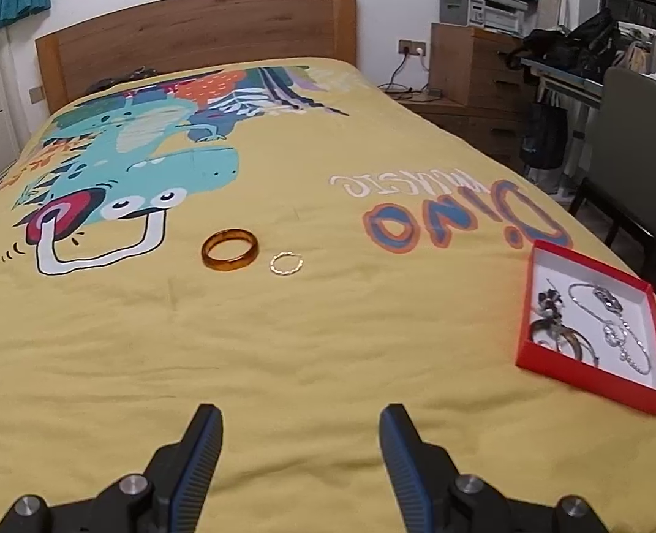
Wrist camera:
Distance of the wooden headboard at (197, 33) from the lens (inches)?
In this image, the depth of the wooden headboard at (197, 33) is roughly 57.1 inches.
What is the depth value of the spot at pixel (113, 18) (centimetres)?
The camera sees the spot at pixel (113, 18) at a depth of 126.8 centimetres.
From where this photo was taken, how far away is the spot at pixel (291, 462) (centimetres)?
The spot at pixel (291, 462) has a depth from the camera of 26.6 centimetres.
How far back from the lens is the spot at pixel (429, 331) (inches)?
The depth of the spot at pixel (429, 331) is 14.9 inches.
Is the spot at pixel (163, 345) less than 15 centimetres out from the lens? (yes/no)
No
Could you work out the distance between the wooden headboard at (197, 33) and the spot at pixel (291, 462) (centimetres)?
The wooden headboard at (197, 33) and the spot at pixel (291, 462) are 182.3 centimetres apart.
